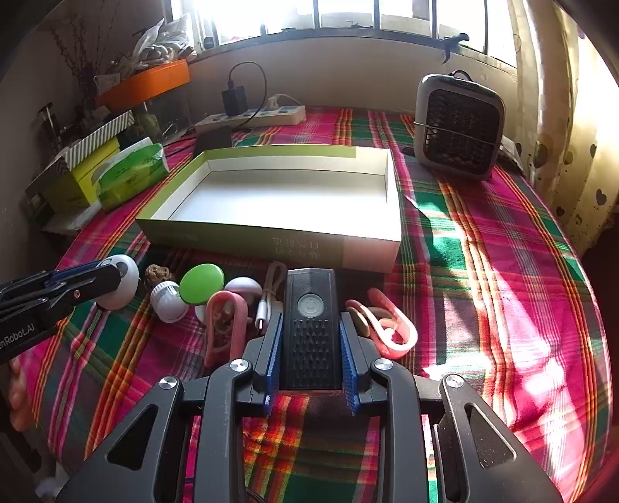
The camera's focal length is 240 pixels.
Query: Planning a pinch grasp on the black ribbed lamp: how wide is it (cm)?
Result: 2.6
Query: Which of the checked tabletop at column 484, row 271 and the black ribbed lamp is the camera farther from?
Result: checked tabletop
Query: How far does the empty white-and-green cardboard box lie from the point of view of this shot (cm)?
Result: 23.9
